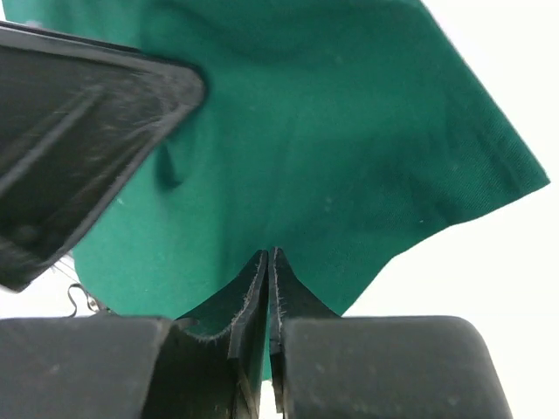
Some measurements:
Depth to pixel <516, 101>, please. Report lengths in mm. Its depth is about 113 mm.
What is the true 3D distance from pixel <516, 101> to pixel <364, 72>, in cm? It's about 5.1 cm.
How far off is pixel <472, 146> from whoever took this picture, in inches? Somewhere near 4.7 in.
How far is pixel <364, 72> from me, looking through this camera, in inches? I'd say 4.6 in.
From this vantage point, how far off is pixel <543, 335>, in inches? Approximately 5.5 in.
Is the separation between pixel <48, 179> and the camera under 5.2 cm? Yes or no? No
